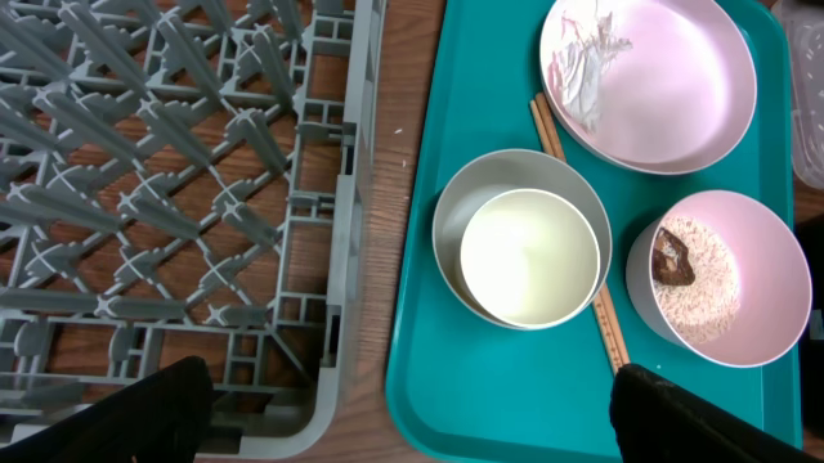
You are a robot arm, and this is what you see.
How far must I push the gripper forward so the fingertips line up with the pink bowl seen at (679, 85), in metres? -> 0.308 m along the approach axis.
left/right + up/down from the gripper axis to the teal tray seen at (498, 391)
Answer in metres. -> To center the teal tray seen at (498, 391) on the tool axis, the gripper moves 0.061 m to the right and 0.159 m down.
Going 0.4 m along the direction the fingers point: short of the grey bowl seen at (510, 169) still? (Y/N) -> N.
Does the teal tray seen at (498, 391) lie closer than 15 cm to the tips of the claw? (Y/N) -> N.
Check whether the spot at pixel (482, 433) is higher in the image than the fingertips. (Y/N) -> N.
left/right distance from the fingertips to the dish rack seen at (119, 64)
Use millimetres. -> Estimate: 188 mm to the left.
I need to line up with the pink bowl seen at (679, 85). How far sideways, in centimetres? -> For the pink bowl seen at (679, 85): 23.0 cm to the right.
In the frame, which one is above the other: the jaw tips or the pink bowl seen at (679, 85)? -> In the frame, the pink bowl seen at (679, 85) is above the jaw tips.
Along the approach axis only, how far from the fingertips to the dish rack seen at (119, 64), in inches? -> 8.4 in along the approach axis.
